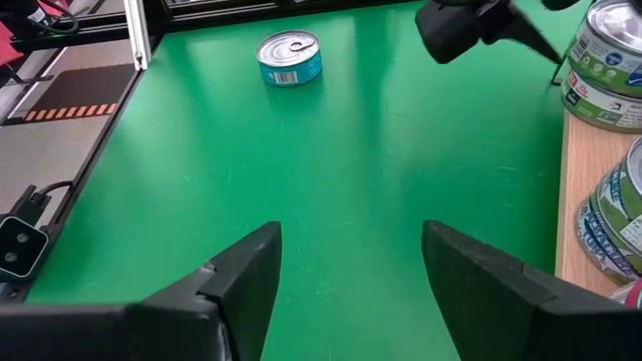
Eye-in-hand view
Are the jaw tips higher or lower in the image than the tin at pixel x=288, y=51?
Lower

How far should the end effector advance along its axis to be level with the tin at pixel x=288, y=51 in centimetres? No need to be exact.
About 35 cm

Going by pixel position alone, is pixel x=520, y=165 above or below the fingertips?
Above

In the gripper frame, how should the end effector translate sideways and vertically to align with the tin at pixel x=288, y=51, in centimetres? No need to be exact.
Left by 5 cm and up by 6 cm

